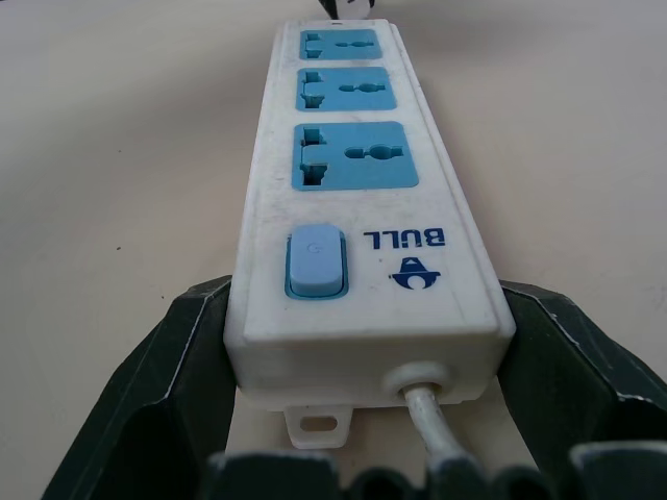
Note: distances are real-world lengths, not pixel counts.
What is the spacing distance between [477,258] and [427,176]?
0.098 ft

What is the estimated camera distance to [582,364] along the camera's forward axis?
0.204 feet

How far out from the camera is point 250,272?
0.085m

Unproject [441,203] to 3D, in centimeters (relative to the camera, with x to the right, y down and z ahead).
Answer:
(2.7, -1.1, 9.8)

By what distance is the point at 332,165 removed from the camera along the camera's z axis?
11.0 centimetres

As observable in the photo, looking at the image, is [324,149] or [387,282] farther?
[324,149]

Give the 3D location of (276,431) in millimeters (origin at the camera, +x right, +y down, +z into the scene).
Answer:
(-13, 47, 106)

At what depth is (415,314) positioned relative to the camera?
7.7 cm

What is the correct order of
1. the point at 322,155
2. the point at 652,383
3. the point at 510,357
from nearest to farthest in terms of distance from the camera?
the point at 652,383, the point at 510,357, the point at 322,155

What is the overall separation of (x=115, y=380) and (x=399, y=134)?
0.095 meters

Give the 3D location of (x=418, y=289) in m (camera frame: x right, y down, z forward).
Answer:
(0.018, 0.008, 0.080)

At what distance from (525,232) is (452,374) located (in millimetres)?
84

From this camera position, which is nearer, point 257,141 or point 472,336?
point 472,336

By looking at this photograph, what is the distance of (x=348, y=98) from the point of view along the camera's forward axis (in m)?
0.137

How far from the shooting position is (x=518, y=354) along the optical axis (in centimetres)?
7.7

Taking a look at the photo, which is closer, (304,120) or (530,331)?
(530,331)

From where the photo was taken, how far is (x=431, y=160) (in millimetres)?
112

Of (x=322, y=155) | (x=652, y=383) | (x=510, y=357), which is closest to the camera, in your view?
(x=652, y=383)

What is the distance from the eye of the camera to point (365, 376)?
0.082m

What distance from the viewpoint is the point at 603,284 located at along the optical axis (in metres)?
0.129

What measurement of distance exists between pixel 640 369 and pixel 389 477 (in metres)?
0.042
